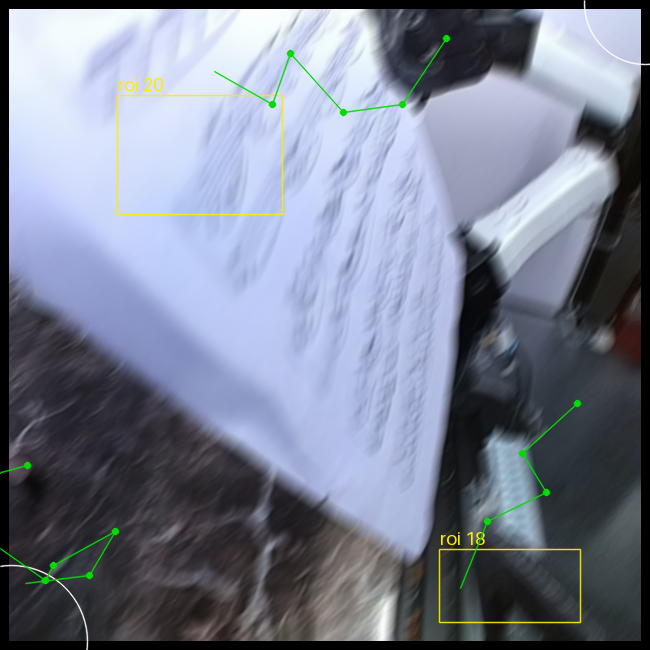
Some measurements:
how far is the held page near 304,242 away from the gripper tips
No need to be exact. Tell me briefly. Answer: Estimated at 80 millimeters.
